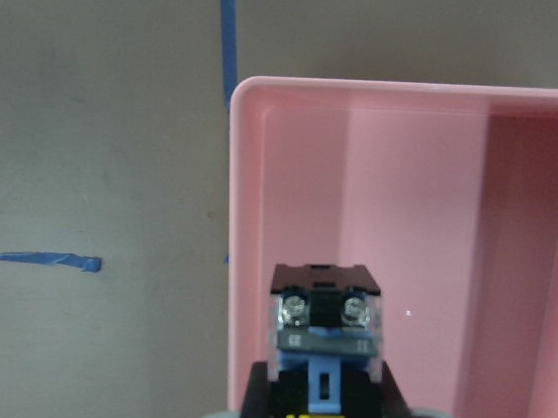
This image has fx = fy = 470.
the surface at (189, 372) depth:
36 centimeters
true distance the surface at (27, 353) to the surface at (140, 46):
25 centimeters
estimated depth of the surface at (27, 353):
36 centimeters
viewer distance to the surface at (162, 318):
36 centimeters
the surface at (201, 130) camera range:
33 centimeters
the surface at (140, 46) range from camera:
32 centimeters
farthest of the surface at (245, 94) and the surface at (315, 291):
the surface at (245, 94)
